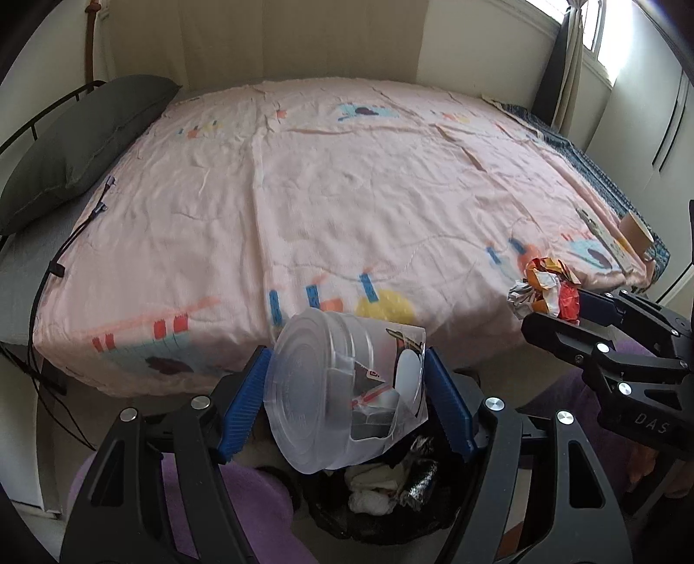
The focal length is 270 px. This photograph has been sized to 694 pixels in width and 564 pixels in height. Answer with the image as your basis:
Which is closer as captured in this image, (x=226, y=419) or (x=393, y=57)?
(x=226, y=419)

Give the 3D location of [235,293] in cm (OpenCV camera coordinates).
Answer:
(-8.5, 0.9, 19.5)

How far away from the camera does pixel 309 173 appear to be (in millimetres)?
308

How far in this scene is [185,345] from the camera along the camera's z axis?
0.174 m

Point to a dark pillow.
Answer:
(82, 143)

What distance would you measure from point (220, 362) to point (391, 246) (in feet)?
0.581

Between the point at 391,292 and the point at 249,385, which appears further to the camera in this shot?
the point at 391,292

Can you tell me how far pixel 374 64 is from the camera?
29.34 inches

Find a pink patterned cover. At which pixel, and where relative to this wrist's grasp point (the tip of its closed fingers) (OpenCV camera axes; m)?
[329,186], offset (-0.018, -0.145, 0.164)

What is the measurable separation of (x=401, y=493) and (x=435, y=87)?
1223 millimetres

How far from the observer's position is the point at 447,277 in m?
0.221

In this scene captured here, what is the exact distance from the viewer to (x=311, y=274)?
0.212 metres

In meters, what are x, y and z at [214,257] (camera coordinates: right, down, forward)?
(-0.116, -0.022, 0.216)

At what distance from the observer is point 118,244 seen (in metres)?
0.219

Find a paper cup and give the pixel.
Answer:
[635,227]

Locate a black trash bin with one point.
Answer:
[360,516]

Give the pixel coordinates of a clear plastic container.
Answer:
(338, 385)

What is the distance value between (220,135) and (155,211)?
0.735ft

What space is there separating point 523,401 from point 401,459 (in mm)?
381

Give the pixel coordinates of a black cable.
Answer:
[65, 243]

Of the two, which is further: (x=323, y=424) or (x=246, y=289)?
(x=246, y=289)

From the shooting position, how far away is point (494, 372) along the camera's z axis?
564 millimetres

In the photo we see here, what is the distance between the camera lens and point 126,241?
22.2 centimetres
